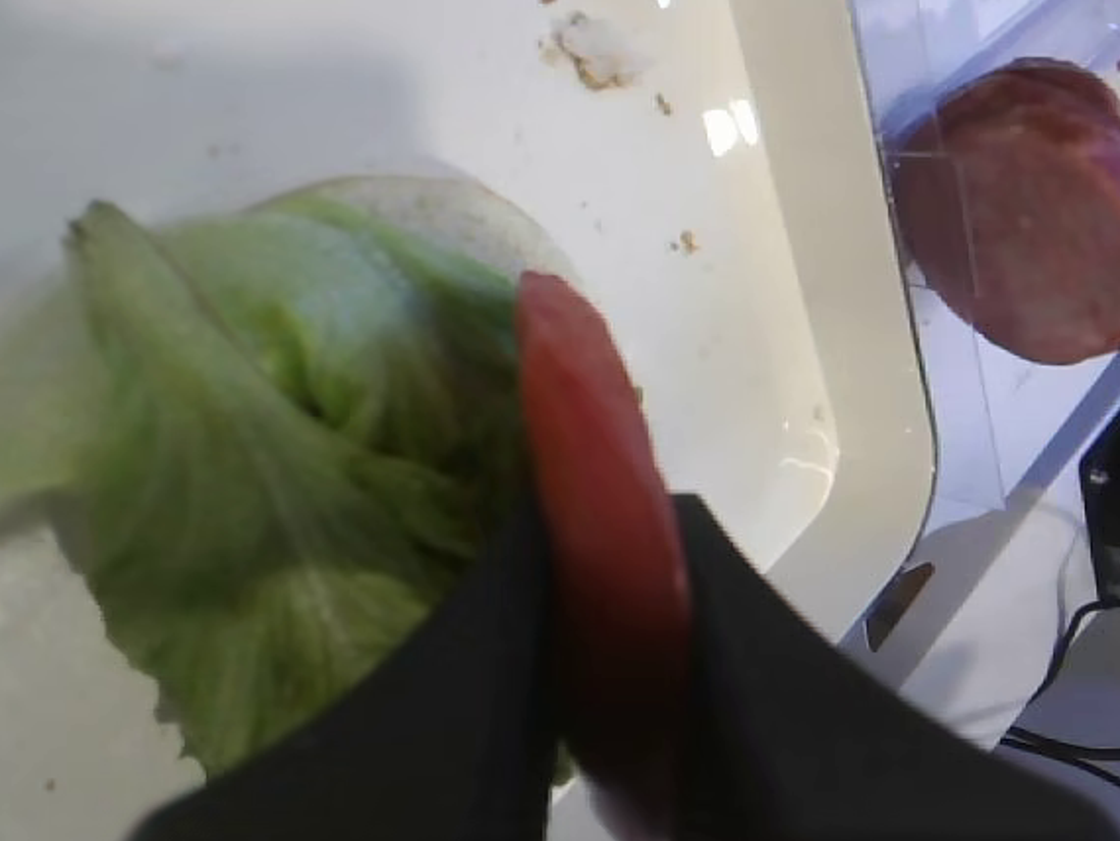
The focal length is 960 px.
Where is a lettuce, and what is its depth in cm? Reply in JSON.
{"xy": [250, 505], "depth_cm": 12.4}
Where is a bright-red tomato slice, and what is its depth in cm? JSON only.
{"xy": [598, 505], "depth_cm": 9.7}
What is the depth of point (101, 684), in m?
0.145
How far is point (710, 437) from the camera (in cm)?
22.7
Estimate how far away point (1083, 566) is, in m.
0.460
